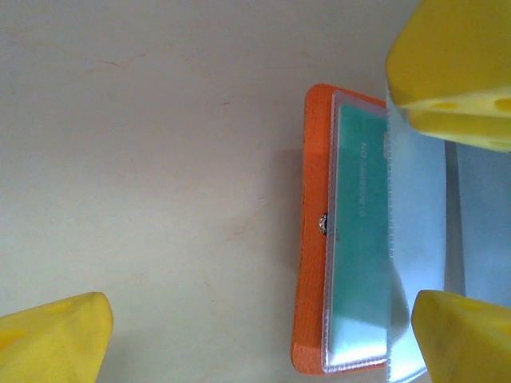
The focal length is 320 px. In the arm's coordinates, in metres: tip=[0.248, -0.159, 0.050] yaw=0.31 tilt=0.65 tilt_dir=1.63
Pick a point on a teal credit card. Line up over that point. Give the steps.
Teal credit card: pixel (357, 311)
Spot straight below the gripper: (244, 291)
Error right in the image ≈ 0.031 m
Error up in the image ≈ -0.002 m
Image right, in the arm's axes = (cos(yaw), sin(yaw)) = (cos(0.31), sin(0.31)) = (0.952, 0.305)
Image up, in the arm's axes = (-sin(yaw), cos(yaw)) = (-0.305, 0.952)
Move = error right × image right + error up × image up = 0.031 × (0.952, 0.305) + (-0.002) × (-0.305, 0.952) = (0.030, 0.008) m
New position = tip + move = (0.248, -0.159) + (0.030, 0.008) = (0.278, -0.151) m
Distance to move = √(0.030² + 0.008²) = 0.031 m
Lined up to begin with (within 0.02 m)? 0.031 ≥ 0.02, so no
